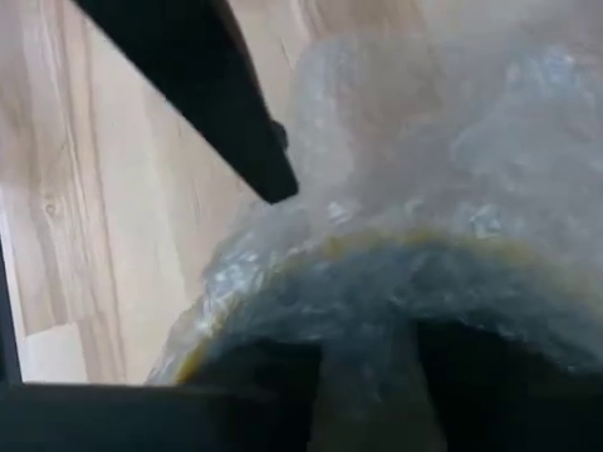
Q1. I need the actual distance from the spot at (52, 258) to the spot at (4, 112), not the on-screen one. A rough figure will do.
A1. 9 cm

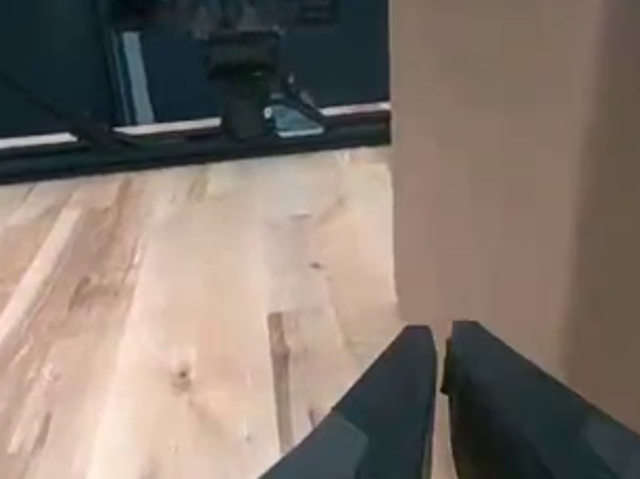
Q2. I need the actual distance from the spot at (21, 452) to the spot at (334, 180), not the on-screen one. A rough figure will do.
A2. 39 cm

